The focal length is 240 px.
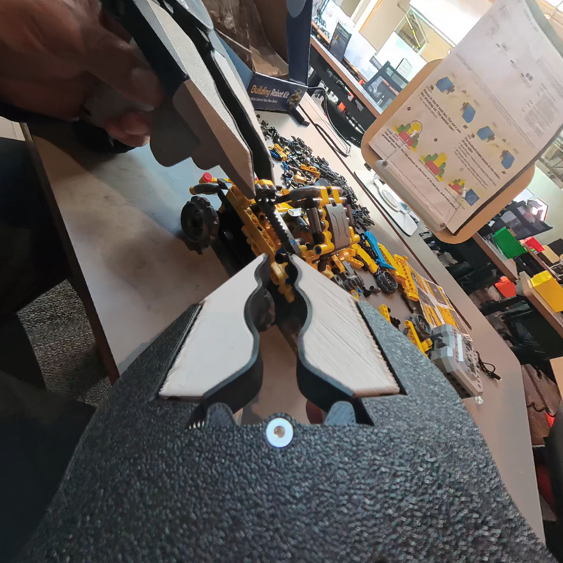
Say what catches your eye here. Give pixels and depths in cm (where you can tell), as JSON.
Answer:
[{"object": "picture board", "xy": [451, 127], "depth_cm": 49.6}, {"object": "model", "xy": [304, 225]}]

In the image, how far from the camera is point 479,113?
49.1 cm

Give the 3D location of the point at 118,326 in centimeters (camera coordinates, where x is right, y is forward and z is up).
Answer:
(-9.5, 13.7, -2.6)

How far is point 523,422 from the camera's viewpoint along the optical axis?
0.399 metres

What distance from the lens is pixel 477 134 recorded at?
49.8 cm

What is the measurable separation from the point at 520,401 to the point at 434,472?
0.604m

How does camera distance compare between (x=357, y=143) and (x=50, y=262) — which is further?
(x=357, y=143)

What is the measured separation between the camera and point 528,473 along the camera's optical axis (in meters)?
0.319

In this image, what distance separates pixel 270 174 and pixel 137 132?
0.099 metres

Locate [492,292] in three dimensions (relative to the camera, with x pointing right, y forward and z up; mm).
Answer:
(3354, 3761, -170)

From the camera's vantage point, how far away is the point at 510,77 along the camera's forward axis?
1.606 feet

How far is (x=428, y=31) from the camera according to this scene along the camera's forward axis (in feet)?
15.948

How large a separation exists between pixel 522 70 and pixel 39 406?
0.925 metres

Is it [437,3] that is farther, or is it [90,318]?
[437,3]

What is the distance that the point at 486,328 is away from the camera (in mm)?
564

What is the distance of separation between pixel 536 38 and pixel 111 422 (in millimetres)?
909

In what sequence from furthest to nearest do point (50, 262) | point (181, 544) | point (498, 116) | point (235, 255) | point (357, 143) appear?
point (357, 143)
point (498, 116)
point (50, 262)
point (235, 255)
point (181, 544)

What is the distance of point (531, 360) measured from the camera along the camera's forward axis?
170.4 cm
